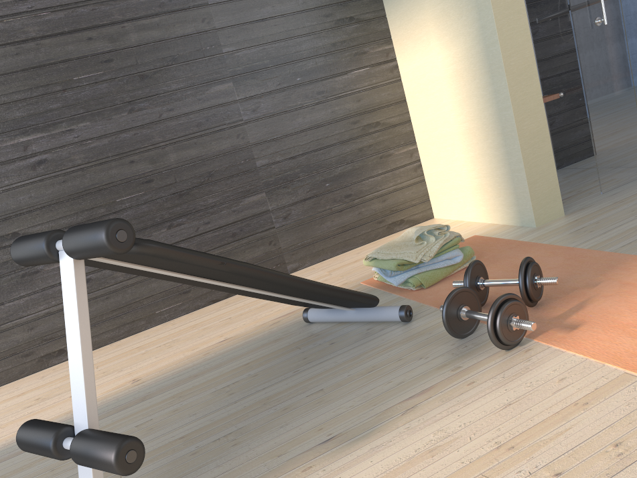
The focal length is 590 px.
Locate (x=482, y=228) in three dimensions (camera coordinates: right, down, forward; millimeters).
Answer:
(894, -55, 3237)

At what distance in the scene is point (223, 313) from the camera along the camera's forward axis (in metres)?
3.03

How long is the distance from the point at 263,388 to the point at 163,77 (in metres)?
1.78

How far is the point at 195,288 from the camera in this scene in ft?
10.5

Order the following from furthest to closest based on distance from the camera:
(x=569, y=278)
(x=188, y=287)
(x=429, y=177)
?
(x=429, y=177), (x=188, y=287), (x=569, y=278)

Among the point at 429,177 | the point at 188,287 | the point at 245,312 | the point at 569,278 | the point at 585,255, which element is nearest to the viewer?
the point at 569,278

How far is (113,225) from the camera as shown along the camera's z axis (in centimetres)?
130

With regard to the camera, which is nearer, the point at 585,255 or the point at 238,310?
the point at 585,255

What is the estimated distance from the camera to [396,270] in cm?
258

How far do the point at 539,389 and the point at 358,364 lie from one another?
0.63 metres

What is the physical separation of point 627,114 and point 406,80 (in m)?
1.22

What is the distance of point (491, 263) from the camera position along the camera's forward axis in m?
2.64

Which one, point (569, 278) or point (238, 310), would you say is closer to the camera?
point (569, 278)

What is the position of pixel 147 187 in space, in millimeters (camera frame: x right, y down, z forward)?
(-884, -266, 3061)

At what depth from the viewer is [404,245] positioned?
2730mm

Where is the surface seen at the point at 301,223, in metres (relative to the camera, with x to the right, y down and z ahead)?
(-0.10, -0.09, 3.43)

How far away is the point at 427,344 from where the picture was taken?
79.7 inches

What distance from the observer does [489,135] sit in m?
3.08

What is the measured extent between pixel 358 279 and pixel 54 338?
154 cm

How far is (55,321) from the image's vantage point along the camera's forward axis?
2.94 metres

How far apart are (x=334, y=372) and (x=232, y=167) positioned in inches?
61.9

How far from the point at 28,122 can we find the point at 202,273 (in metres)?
1.69

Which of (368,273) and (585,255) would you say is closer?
(585,255)
